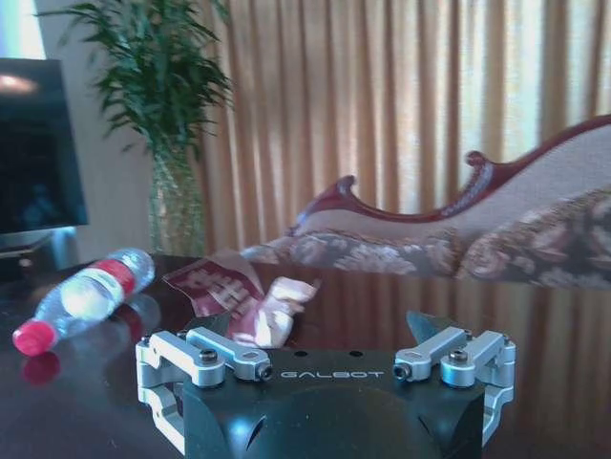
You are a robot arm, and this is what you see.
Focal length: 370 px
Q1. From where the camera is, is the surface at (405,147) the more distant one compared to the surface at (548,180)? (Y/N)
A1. Y.

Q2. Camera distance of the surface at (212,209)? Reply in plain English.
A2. The depth is 2.90 meters.

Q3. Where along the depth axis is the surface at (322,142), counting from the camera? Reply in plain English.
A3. Roughly 2.41 meters from the viewpoint.

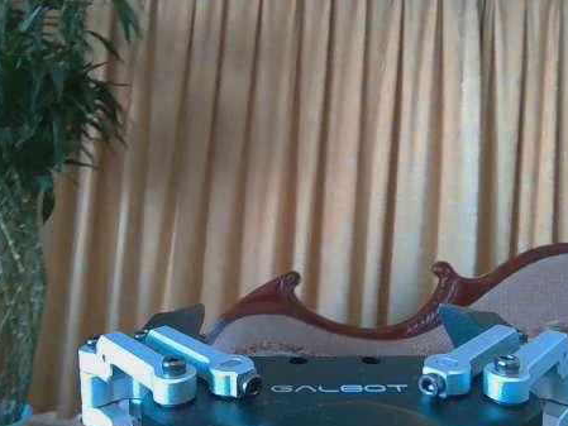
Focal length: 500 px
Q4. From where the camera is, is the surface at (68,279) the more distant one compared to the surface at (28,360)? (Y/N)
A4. Y.

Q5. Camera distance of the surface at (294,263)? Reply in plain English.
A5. The depth is 2.39 meters.

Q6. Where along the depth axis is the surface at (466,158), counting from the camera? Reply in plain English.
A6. Roughly 2.33 meters from the viewpoint.

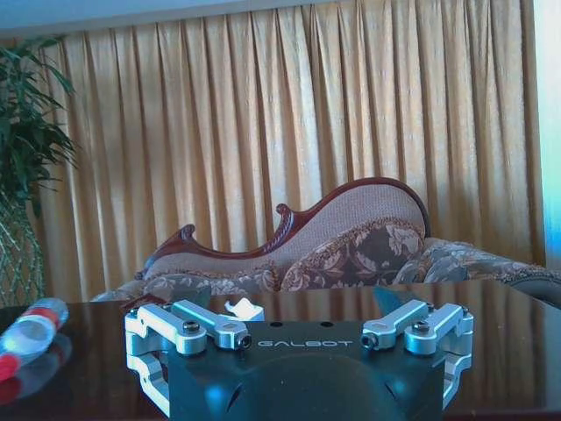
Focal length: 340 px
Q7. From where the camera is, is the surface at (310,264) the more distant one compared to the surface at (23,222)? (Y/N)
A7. N.

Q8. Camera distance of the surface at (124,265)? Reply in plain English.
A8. The depth is 2.65 meters.

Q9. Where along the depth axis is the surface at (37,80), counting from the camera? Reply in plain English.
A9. Roughly 2.52 meters from the viewpoint.

